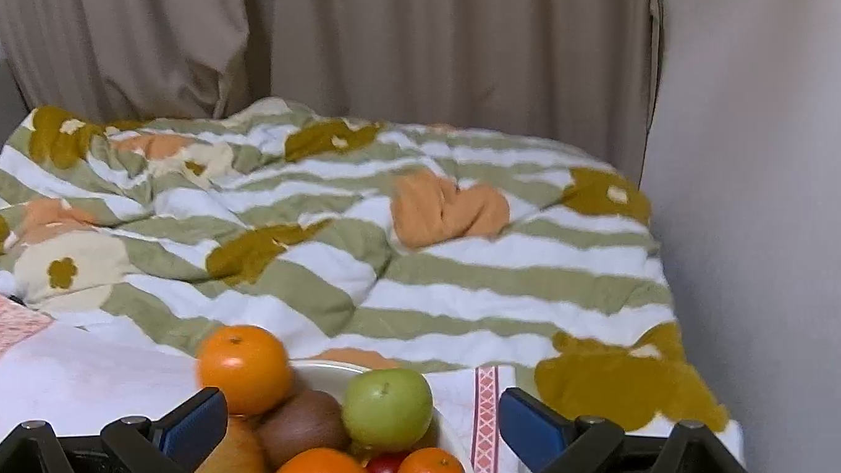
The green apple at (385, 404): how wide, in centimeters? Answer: 5.1 cm
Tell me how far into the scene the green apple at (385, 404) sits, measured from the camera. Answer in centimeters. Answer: 24.7 cm
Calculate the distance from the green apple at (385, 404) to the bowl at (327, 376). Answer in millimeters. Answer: 69 mm
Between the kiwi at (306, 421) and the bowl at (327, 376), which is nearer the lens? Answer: The kiwi
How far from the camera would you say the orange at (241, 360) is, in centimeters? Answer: 26.1 cm
